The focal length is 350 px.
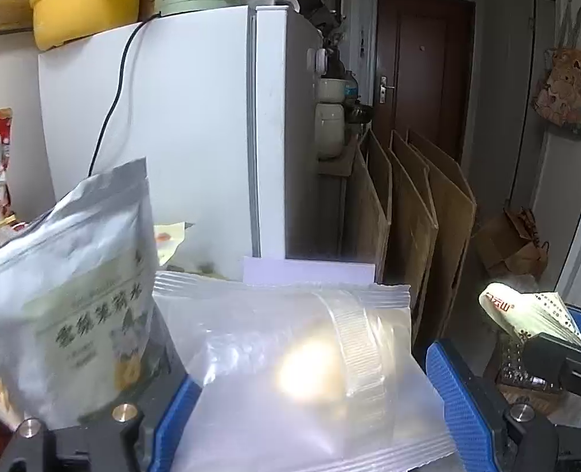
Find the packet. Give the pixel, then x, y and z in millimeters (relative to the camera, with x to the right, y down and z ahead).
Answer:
(517, 311), at (92, 30, 120)

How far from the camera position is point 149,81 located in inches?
19.23

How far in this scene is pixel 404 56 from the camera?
2.844 metres

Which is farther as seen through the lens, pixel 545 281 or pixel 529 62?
pixel 529 62

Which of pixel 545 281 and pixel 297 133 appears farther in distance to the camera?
pixel 545 281

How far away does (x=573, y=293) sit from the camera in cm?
113.9

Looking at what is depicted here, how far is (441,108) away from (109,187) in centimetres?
337.6

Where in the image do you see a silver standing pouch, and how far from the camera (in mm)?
[81, 273], 238 mm

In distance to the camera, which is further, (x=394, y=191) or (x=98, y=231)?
(x=394, y=191)

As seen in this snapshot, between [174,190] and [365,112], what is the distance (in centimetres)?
181.9

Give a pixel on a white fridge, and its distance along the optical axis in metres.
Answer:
(184, 119), 0.507 metres

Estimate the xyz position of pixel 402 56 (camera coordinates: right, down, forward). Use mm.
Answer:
(1001, -1677, 2847)

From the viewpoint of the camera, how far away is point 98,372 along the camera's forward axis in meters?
0.255

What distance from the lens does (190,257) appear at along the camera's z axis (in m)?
0.619

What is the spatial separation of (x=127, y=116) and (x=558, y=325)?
61.0 cm

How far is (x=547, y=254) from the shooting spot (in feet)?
4.718

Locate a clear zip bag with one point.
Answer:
[264,354]

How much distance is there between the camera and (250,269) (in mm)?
587

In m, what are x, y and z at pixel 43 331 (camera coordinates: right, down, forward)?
(-0.185, 0.068, 0.208)

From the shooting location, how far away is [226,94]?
1.573 ft

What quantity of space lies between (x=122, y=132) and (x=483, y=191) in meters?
2.950
